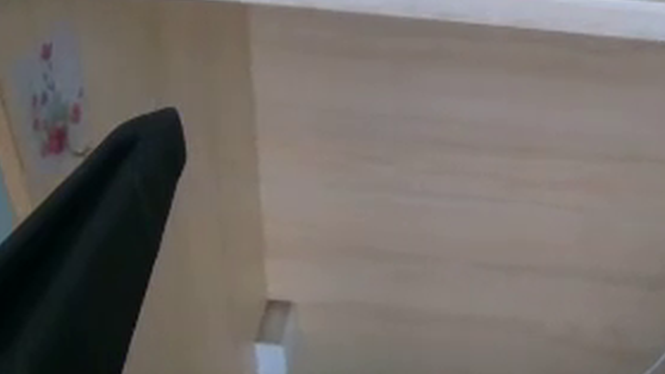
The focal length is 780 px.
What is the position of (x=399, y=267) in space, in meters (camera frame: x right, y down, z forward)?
(0.100, 0.117, 1.117)

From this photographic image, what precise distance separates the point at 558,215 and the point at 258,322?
446 mm

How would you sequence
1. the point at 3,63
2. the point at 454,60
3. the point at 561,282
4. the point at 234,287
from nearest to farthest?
the point at 3,63 → the point at 454,60 → the point at 234,287 → the point at 561,282

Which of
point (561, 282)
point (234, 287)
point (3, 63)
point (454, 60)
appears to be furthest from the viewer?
point (561, 282)

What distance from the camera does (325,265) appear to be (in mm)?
1133

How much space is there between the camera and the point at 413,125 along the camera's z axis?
95.8 cm

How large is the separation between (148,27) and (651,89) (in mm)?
571

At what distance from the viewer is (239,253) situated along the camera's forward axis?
39.38 inches

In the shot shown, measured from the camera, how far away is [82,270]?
0.098 meters

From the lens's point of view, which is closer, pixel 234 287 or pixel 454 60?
pixel 454 60

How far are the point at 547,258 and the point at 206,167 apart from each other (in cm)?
50.6

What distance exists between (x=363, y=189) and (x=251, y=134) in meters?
0.163

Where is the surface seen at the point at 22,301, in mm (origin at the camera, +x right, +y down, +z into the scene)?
(-35, 13, 97)

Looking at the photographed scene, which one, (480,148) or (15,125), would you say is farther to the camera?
(480,148)

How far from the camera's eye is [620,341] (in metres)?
1.146

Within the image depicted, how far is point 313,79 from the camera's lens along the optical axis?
93.7 centimetres

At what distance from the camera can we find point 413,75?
91.4 centimetres

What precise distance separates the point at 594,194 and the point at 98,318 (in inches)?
37.50

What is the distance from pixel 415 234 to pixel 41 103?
664 mm

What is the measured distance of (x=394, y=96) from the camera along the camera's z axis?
934 millimetres

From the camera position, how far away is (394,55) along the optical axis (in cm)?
90.1

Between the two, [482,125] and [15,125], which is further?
[482,125]

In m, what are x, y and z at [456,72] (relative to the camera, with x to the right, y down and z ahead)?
(0.147, -0.130, 0.903)
